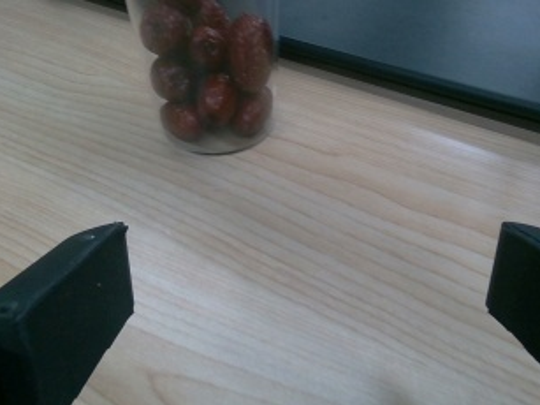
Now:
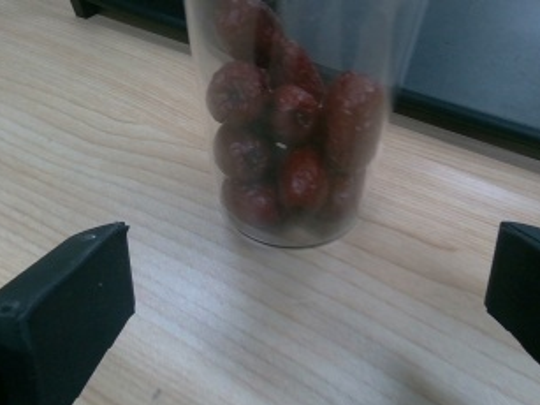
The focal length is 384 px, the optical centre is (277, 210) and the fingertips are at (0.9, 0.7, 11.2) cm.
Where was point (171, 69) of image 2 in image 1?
[128, 36]
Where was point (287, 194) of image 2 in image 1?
[203, 106]
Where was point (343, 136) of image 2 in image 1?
[240, 60]
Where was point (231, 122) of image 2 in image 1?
[158, 50]
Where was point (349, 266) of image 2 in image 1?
[257, 166]
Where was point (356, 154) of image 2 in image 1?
[251, 74]
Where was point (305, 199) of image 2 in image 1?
[215, 108]
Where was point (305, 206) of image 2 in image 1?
[215, 114]
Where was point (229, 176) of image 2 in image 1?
[164, 100]
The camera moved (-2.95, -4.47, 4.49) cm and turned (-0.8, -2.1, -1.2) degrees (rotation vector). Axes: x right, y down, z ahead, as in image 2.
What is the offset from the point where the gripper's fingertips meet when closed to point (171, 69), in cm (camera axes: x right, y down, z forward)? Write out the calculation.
Same point in image 1: (128, 36)
Lens distortion: small
Corrected for the turn = (128, 36) rotated by (0.8, 2.1, 1.2) degrees = (147, 29)
Shift in y = 29 - 69 = -40 px
Pixels from centre = 29 - 210 = -181 px
Depth = (focal length * move down - pixels from centre * move ahead) / shift = (384 * (-4.47) - (-181) * 4.49) / (-40) = (-1716.48 - (-812.69)) / (-40) = -903.79 / (-40) = 22.6 cm
Right of the camera = (x - centre x) * depth / focal length = (171 - 277) * 22.6 / 384 = -6.2 cm
Down from the camera = (y - centre y) * depth / focal length = (69 - 210) * 22.6 / 384 = -8.3 cm
Offset = (right, down, depth) - fingertips = (-6.2, -8.3, 22.6) - (0.9, 0.7, 11.2) = (-7.1, -9.0, 11.4) cm
Between the fingers? no
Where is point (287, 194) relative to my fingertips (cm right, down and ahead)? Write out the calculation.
Same point in image 1: (203, 106)
Lens distortion: small
Corrected for the turn = (203, 106) rotated by (0.8, 2.1, 1.2) degrees = (219, 100)
Shift in y = 100 - 194 = -94 px
Pixels from centre = 100 - 210 = -110 px
Depth = (focal length * move down - pixels from centre * move ahead) / shift = (384 * (-4.47) - (-110) * 4.49) / (-94) = (-1716.48 - (-493.9)) / (-94) = -1222.58 / (-94) = 13.0 cm
Right of the camera = (x - centre x) * depth / focal length = (287 - 277) * 13.0 / 384 = 0.3 cm
Down from the camera = (y - centre y) * depth / focal length = (194 - 210) * 13.0 / 384 = -0.5 cm
Offset = (right, down, depth) - fingertips = (0.3, -0.5, 13.0) - (0.9, 0.7, 11.2) = (-0.6, -1.2, 1.8) cm
Between the fingers? no
